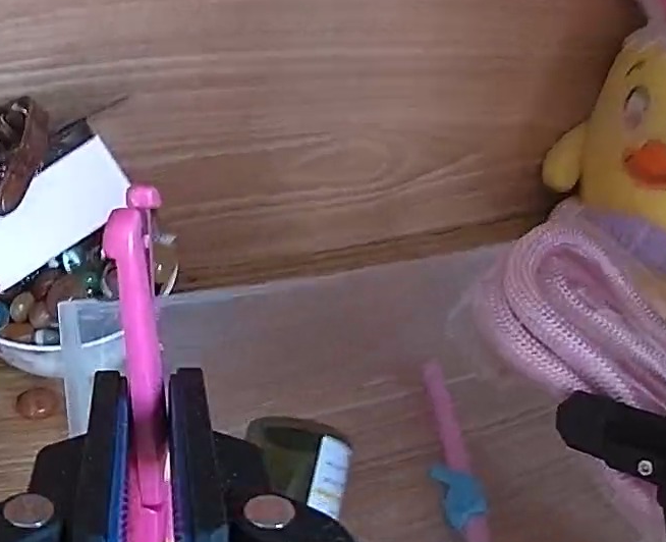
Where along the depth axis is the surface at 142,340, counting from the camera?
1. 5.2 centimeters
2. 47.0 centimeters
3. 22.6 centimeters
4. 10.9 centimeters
4
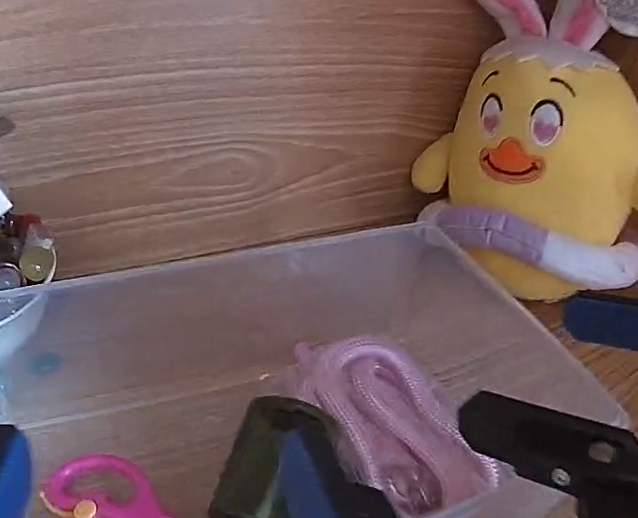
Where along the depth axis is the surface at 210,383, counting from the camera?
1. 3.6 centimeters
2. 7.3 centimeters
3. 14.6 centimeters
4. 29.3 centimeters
4
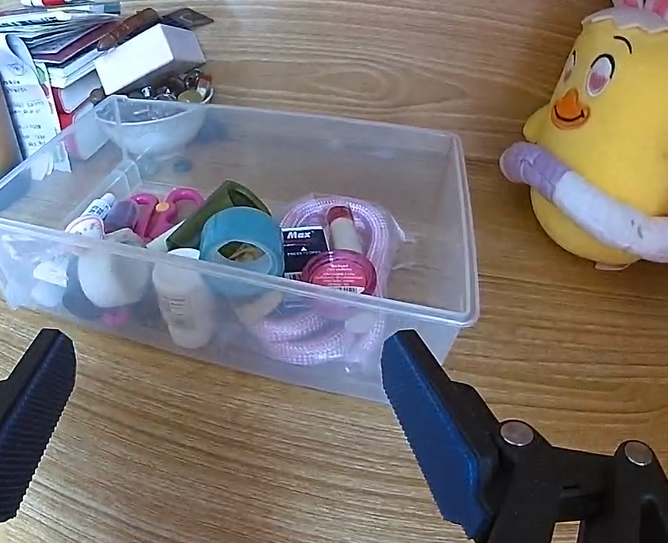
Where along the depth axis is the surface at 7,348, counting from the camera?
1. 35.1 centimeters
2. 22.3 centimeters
2
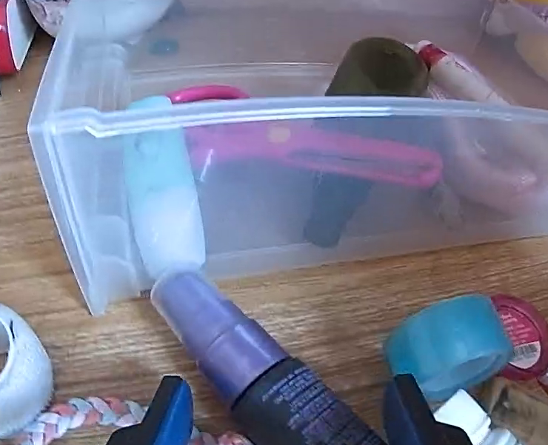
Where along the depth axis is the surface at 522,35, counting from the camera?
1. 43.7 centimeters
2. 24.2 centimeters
2
